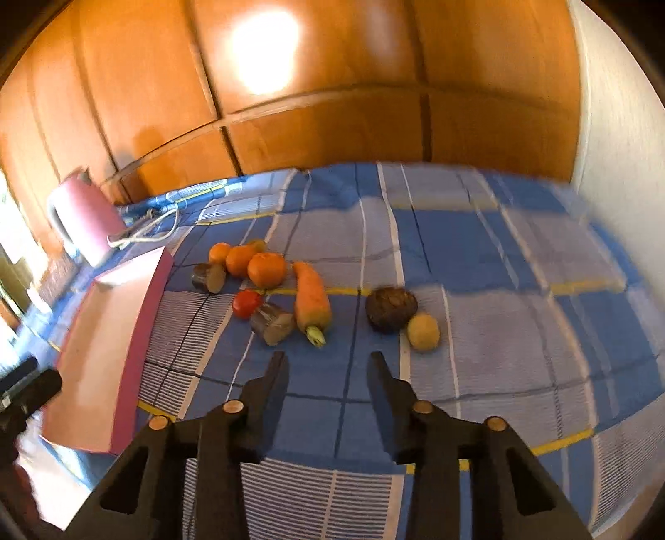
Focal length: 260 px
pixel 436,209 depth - 0.314 meters.
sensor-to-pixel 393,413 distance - 0.075 meters.
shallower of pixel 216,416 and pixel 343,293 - Pixel 216,416.
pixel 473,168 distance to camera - 0.410 meters.
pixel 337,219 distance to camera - 0.336 meters.
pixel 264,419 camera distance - 0.074 meters.
